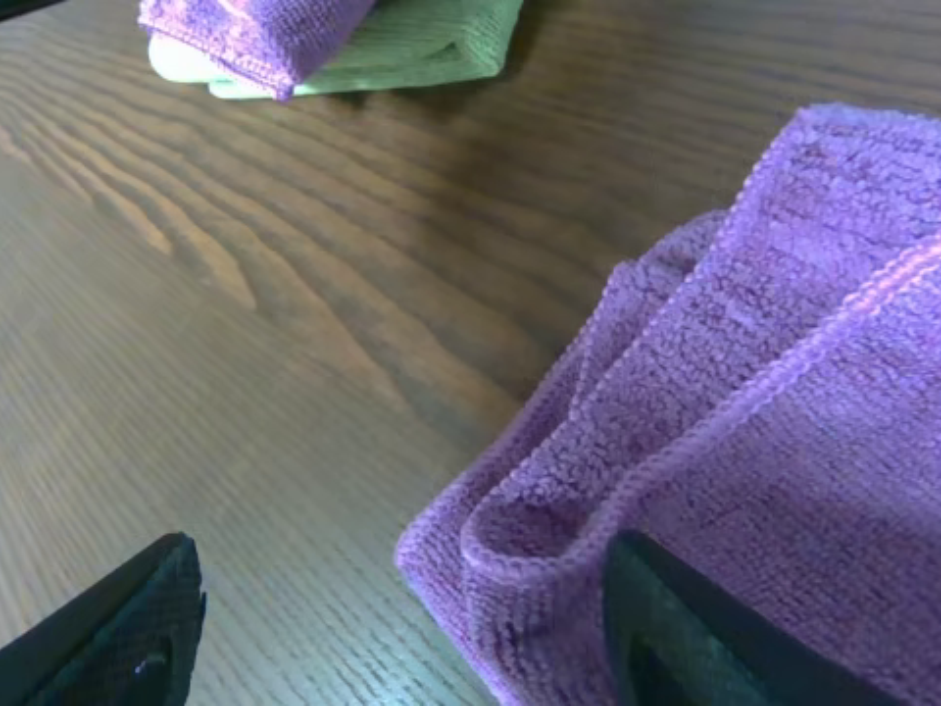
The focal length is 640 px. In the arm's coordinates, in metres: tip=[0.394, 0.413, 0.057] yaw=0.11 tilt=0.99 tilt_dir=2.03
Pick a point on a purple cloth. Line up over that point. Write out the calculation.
Purple cloth: at (771, 418)
Going straight down, the gripper lands at: (467, 602)
Offset right in the picture ≈ 0.056 m
Offset up in the picture ≈ 0.027 m
Picture right, in the arm's axes = (cos(yaw), sin(yaw)) = (cos(0.11), sin(0.11)) = (0.994, 0.110)
Picture up, in the arm's axes = (-sin(yaw), cos(yaw)) = (-0.110, 0.994)
Move = offset right · picture right + offset up · picture up = 0.056 · (0.994, 0.110) + 0.027 · (-0.110, 0.994) = (0.053, 0.033) m
New position = tip + move = (0.394, 0.413) + (0.053, 0.033) = (0.447, 0.446) m
Length of the move = √(0.053² + 0.033²) = 0.062 m
Lined up before the move (within 0.02 m)? 0.062 ≥ 0.02, so no
